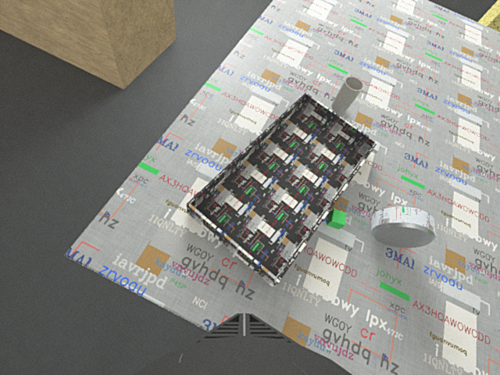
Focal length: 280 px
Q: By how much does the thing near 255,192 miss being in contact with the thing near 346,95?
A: 4.3 centimeters
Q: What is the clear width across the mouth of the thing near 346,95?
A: 3.5 centimeters
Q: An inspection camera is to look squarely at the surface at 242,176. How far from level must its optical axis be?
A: 90°
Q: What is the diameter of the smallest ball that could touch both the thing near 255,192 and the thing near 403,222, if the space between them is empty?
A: 5.7 centimeters
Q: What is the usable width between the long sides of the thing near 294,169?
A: 15.8 centimeters
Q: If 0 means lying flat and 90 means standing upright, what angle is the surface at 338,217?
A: 1°
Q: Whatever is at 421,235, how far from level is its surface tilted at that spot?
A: 90°
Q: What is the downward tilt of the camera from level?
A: 61°
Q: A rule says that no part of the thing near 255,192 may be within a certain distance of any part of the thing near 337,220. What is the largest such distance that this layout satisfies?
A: 0.5 centimeters
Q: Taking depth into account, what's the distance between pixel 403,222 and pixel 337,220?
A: 9.1 centimeters
